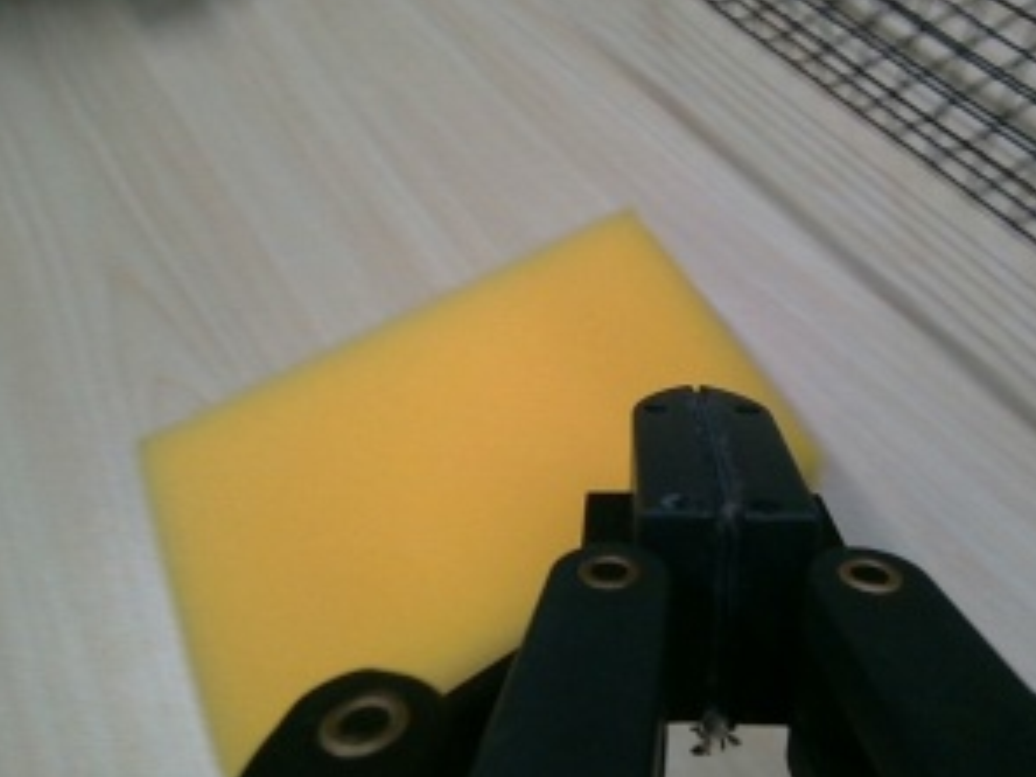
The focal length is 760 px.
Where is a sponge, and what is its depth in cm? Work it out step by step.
Location: (404, 498)
Edge pixels: (183, 618), (741, 351)
Size in pixels = √((741 - 183)² + (618 - 351)²) = 619 px
True size ≈ 13.2 cm
Distance from the camera = focal length × true size / size in pixels = 760 × 13.2 / 619 = 16.2 cm
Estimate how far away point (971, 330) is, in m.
0.171
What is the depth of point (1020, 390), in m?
0.163
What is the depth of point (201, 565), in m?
0.161
